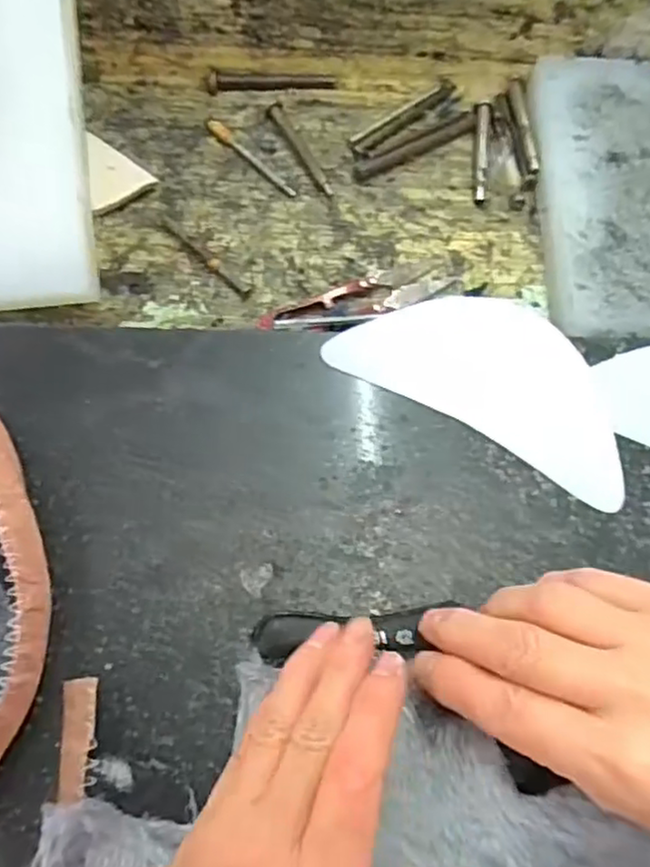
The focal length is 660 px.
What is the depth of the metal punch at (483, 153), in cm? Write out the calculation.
Opposite edges: (483, 101), (479, 205)
Physical size ≈ 6.6 cm
Size in pixels = √((483 - 479)² + (205 - 101)²) = 104 px
Distance from the camera = focal length · physical size / size in pixels = 660 · 6.6 / 104 = 41.9 cm
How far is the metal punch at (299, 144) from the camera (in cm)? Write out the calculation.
Opposite edges: (271, 105), (330, 197)
Physical size ≈ 6.9 cm
Size in pixels = √((330 - 271)² + (197 - 105)²) = 109 px
Distance from the camera = focal length · physical size / size in pixels = 660 · 6.9 / 109 = 41.8 cm
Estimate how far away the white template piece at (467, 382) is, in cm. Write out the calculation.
Opposite edges: (326, 341), (624, 502)
Physical size ≈ 16.6 cm
Size in pixels = √((624 - 326)² + (502 - 341)²) = 339 px
Distance from the camera = focal length · physical size / size in pixels = 660 · 16.6 / 339 = 32.3 cm
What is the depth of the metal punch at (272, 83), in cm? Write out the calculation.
Opposite edges: (206, 82), (336, 82)
Physical size ≈ 8.7 cm
Size in pixels = 336 - 206 = 130 px
Distance from the camera = focal length · physical size / size in pixels = 660 · 8.7 / 130 = 44.2 cm
